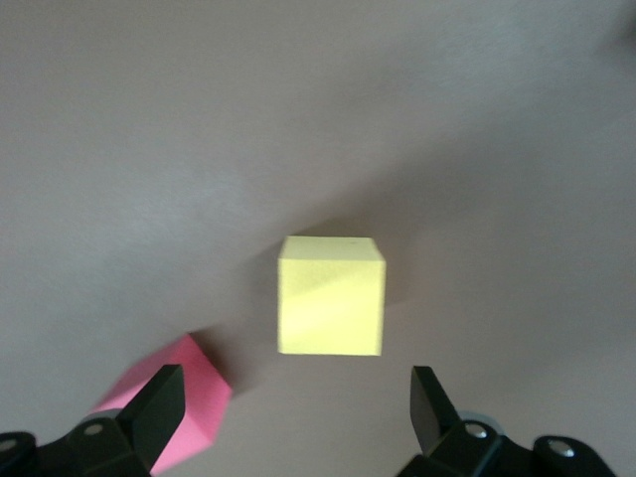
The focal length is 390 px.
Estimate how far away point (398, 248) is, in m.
0.285
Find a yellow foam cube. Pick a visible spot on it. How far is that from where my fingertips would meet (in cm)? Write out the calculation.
Where the fingertips would meet: pixel (296, 388), depth ≈ 16.4 cm
Yellow foam cube: pixel (330, 275), depth ≈ 22.4 cm
Ahead = object depth - fingertip depth = 22.4 - 16.4 = 6.0 cm
Right of the fingertips ≈ 1.6 cm
Down from the fingertips ≈ -4.3 cm
Straight-line distance = sqrt(ahead^2 + right^2 + down^2) = sqrt(6.0^2 + 1.6^2 + (-4.3)^2) = 7.6 cm
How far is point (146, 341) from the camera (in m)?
0.301
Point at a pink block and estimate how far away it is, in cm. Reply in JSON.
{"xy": [209, 393], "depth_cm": 28.2}
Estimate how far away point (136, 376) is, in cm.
27.0
